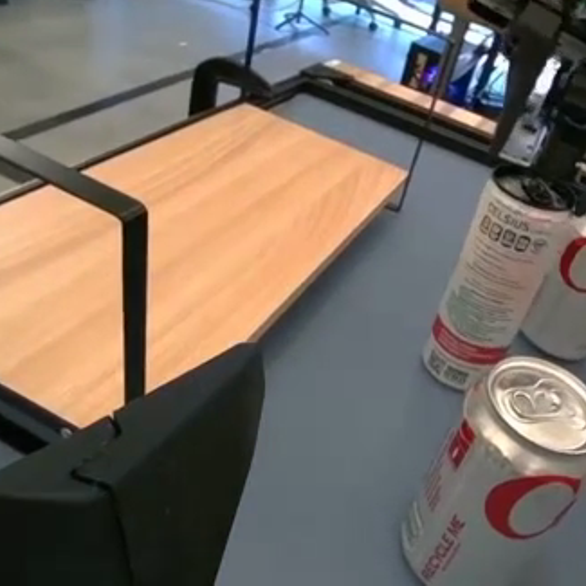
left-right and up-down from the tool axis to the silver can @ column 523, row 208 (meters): 0.077 to the right / 0.032 down
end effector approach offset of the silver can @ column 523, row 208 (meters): 0.248
